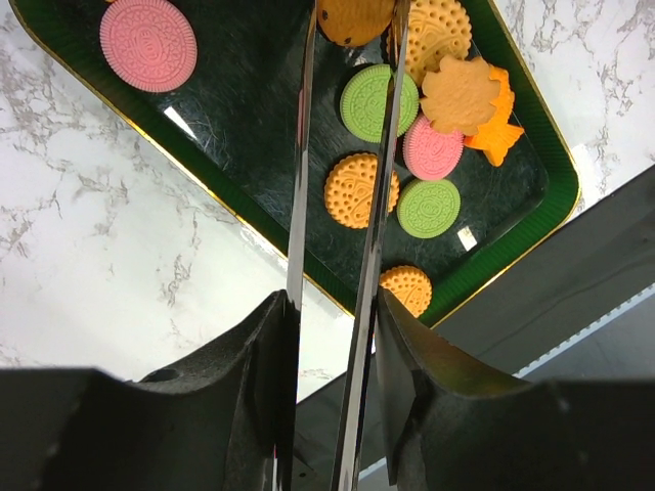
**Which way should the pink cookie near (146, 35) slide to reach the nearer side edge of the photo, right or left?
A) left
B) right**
A)

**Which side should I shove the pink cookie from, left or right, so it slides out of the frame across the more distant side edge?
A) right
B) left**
B)

